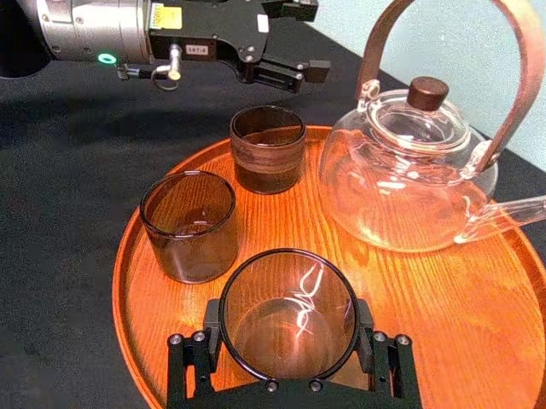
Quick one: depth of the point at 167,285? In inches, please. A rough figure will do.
Around 10 in.
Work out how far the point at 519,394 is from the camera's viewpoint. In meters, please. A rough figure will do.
About 0.21 m.
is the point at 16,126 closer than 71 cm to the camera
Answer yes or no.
Yes
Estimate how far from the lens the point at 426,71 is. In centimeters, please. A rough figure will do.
48 cm.
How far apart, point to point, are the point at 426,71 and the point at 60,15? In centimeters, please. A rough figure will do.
That's roughly 44 cm.
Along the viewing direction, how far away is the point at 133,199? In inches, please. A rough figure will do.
I'd estimate 13 in.
